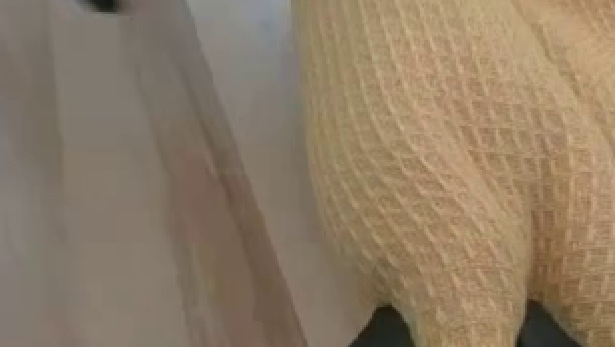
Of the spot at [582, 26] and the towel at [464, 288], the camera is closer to the towel at [464, 288].
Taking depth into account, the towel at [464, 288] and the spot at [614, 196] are 1.4 inches apart.
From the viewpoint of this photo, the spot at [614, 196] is 3.9 inches away.
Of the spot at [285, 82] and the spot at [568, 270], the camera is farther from the spot at [285, 82].
